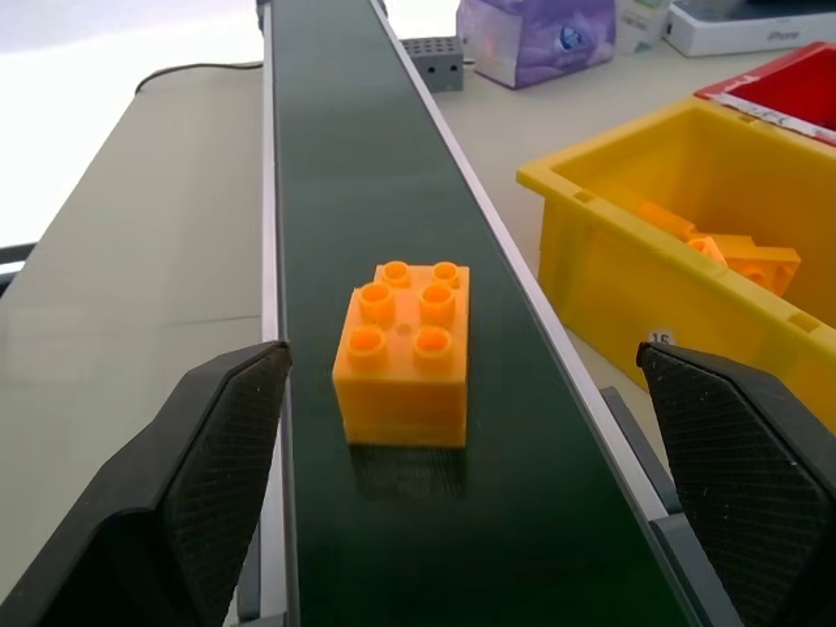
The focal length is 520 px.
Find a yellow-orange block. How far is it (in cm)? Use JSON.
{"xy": [404, 350], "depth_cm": 12.2}
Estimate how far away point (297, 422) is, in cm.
13.7
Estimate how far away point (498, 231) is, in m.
0.196
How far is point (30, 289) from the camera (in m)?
0.301
